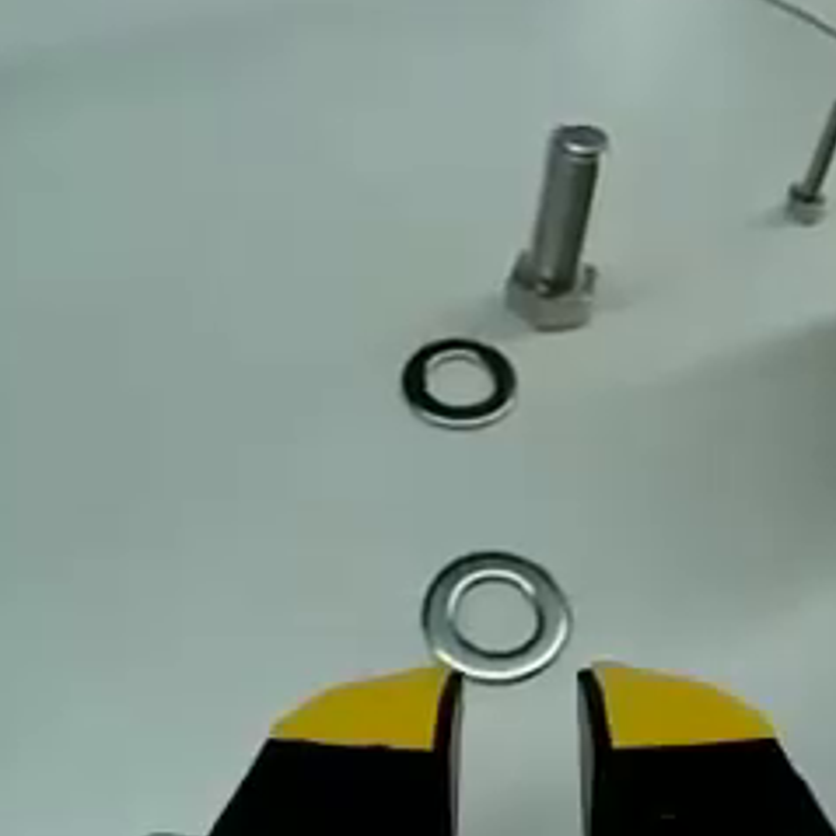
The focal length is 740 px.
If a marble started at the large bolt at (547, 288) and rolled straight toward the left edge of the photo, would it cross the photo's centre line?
yes
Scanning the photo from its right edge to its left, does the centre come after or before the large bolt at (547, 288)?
after
